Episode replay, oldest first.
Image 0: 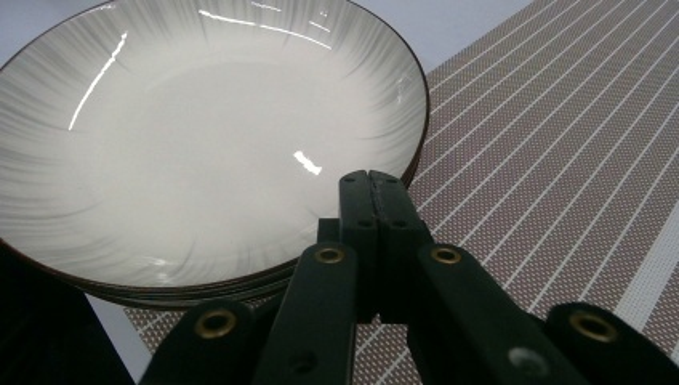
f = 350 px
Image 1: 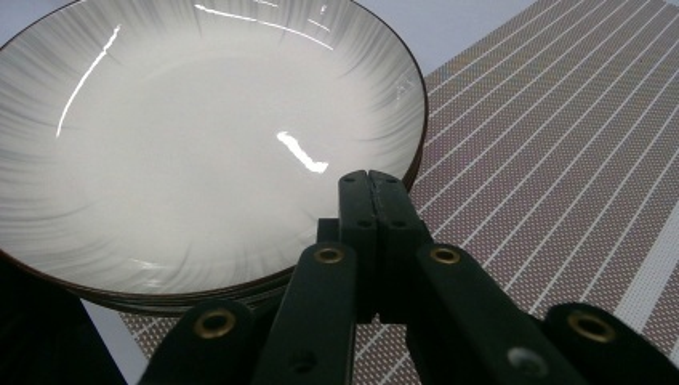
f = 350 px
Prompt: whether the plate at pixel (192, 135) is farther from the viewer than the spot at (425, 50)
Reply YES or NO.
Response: NO

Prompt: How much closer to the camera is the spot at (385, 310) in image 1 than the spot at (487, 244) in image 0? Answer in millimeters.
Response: 80mm

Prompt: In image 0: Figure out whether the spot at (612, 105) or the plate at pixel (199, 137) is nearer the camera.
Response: The plate at pixel (199, 137)

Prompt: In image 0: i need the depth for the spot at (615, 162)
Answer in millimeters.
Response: Approximately 191mm

